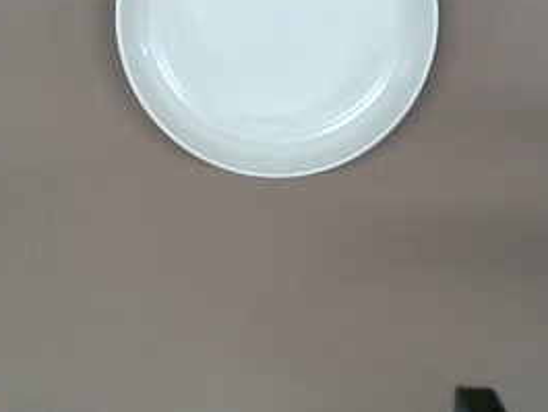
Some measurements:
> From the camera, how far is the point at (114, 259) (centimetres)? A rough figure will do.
57 centimetres
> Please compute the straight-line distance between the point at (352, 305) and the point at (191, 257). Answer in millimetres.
119 millimetres
